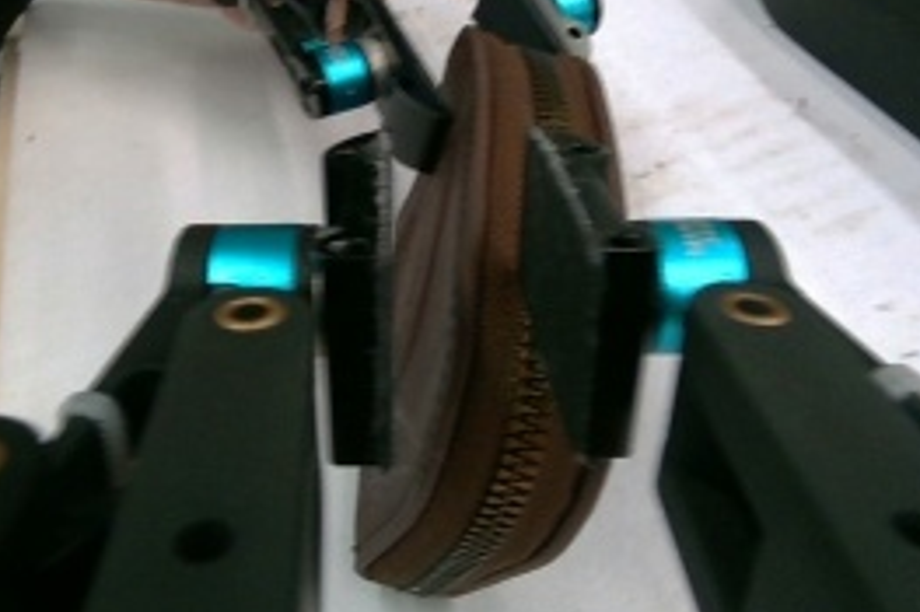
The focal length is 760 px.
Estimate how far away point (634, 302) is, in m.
0.085
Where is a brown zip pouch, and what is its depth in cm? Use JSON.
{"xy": [477, 501], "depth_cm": 11.3}
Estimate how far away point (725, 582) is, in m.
0.070
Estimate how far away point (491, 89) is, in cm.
14.3
